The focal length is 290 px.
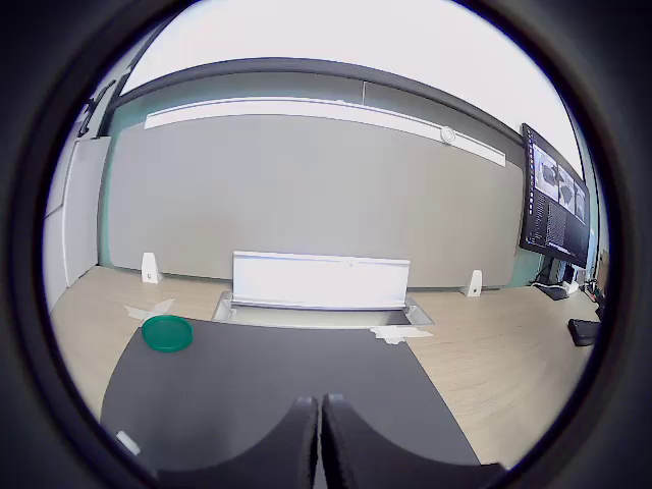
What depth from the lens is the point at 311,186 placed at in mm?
467

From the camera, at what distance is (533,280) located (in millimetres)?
677

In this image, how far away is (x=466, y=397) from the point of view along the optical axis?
0.833ft

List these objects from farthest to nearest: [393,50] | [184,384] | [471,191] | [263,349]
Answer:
1. [471,191]
2. [393,50]
3. [263,349]
4. [184,384]

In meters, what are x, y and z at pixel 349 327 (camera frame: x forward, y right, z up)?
(0.421, 0.031, -0.111)

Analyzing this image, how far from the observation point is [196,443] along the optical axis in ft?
0.504

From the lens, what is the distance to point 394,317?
0.492 metres

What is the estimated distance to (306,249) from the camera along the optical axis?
19.58 inches

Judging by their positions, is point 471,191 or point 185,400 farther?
point 471,191

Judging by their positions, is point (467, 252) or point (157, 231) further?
point (467, 252)

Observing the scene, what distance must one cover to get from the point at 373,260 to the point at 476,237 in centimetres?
23.8

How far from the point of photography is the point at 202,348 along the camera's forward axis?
0.310 m

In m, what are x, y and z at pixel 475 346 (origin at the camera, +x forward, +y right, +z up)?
(0.371, 0.231, -0.149)

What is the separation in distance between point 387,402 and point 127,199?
0.573 m

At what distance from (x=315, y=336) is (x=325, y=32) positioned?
21.29 inches

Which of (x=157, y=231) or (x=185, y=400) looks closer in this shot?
(x=185, y=400)

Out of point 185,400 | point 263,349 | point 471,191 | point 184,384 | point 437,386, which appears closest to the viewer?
point 185,400

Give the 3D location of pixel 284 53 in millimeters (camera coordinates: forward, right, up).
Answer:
(373, -79, 359)

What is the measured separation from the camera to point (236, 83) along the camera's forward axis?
0.410m

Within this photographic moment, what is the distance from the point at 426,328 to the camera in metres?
0.432

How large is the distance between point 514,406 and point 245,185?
0.546 metres

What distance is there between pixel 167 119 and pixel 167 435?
0.520 meters

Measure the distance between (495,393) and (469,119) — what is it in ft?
1.716
